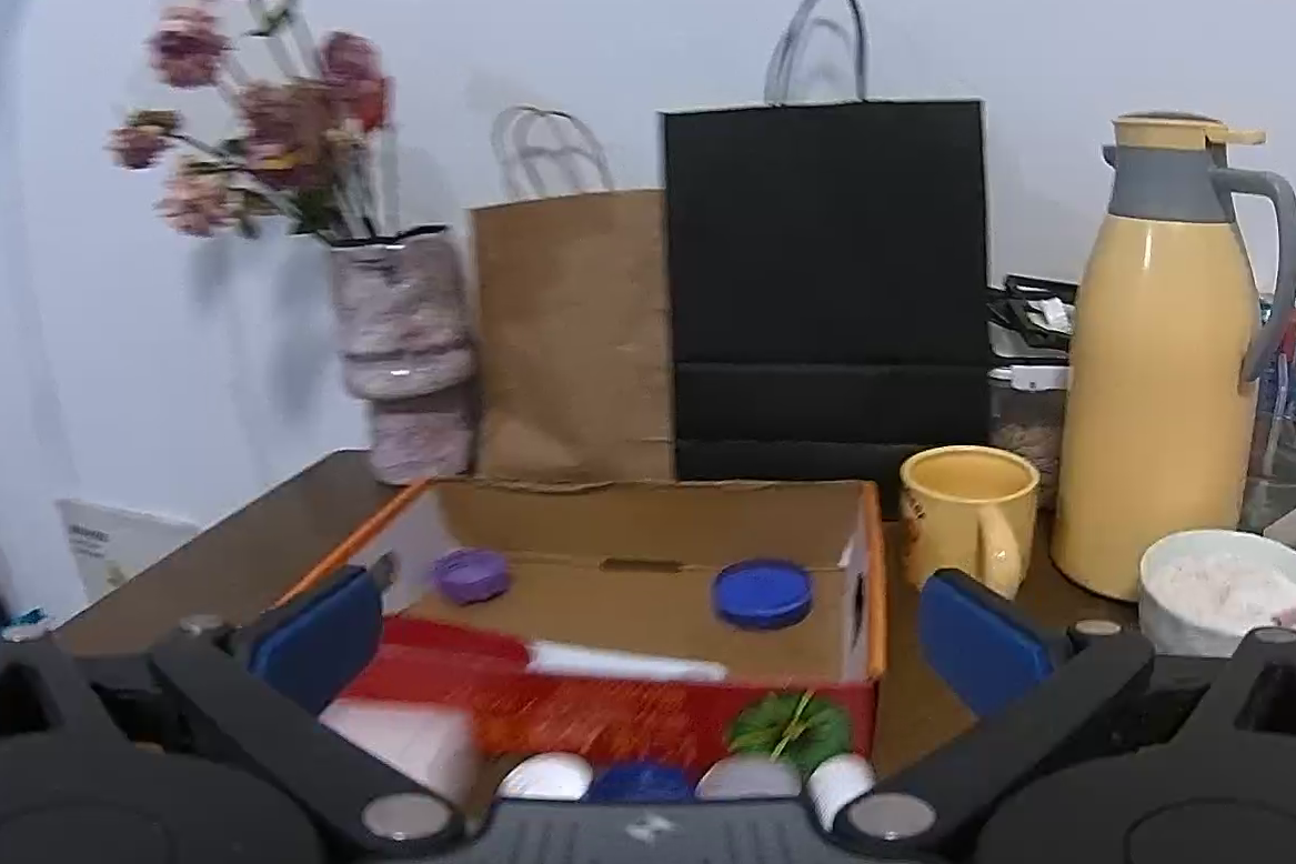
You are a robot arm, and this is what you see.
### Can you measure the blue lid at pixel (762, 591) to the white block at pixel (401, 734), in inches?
around 9.9 in

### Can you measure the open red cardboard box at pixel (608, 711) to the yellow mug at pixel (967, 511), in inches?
around 10.1 in

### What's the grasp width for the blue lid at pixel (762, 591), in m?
around 0.067 m

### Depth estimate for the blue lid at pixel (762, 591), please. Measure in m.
around 0.520 m

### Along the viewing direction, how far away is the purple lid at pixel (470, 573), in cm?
around 56.1 cm

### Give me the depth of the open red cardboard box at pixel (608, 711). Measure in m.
around 0.367 m

